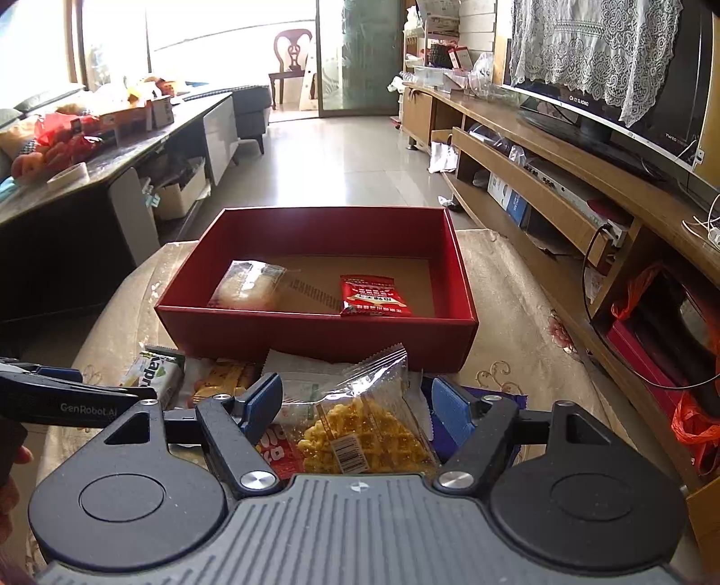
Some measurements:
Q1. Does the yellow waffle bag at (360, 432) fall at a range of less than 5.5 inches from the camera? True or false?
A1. False.

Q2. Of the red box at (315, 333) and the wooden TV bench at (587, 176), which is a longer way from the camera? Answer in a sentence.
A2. The wooden TV bench is farther.

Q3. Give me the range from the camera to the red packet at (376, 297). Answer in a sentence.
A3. Its depth is about 12.1 inches.

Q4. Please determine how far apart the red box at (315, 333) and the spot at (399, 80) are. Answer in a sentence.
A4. The distance is about 79.7 inches.

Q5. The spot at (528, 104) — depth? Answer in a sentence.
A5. It's 39.1 inches away.

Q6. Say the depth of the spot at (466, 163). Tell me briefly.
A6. 38.9 inches from the camera.

